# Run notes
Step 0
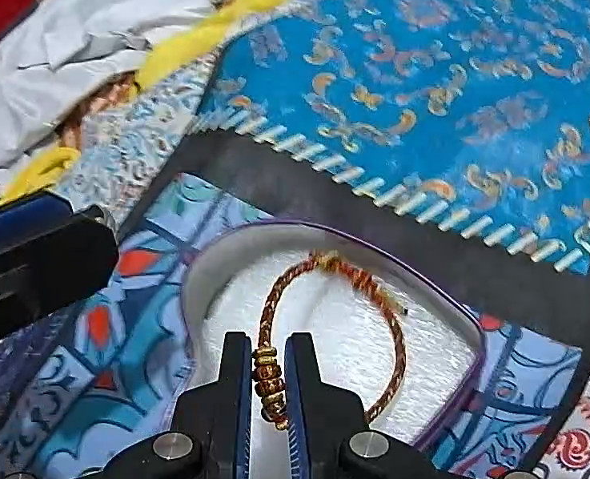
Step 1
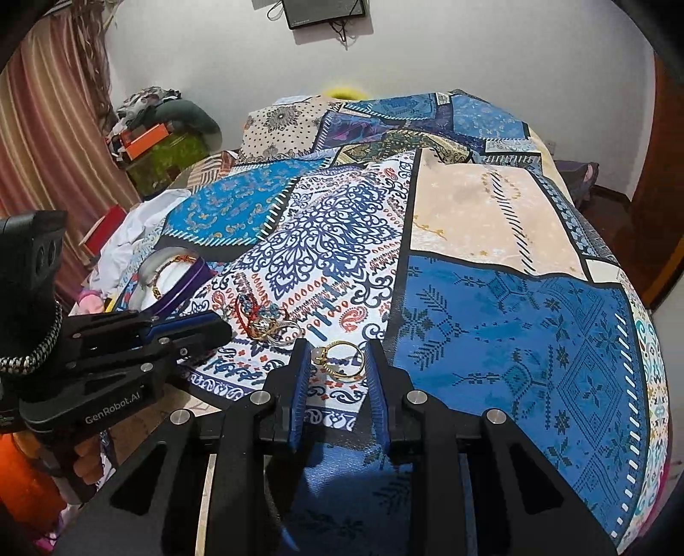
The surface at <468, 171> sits 265 millimeters from the camera.
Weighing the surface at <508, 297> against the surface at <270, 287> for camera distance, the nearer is the surface at <508, 297>.
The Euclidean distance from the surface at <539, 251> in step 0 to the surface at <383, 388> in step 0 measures 87 millimeters.
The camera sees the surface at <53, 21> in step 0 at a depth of 667 millimeters.
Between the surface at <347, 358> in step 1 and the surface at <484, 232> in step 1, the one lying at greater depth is the surface at <484, 232> in step 1.
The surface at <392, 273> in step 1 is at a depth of 166 millimeters.
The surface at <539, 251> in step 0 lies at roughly 177 millimeters from the camera.
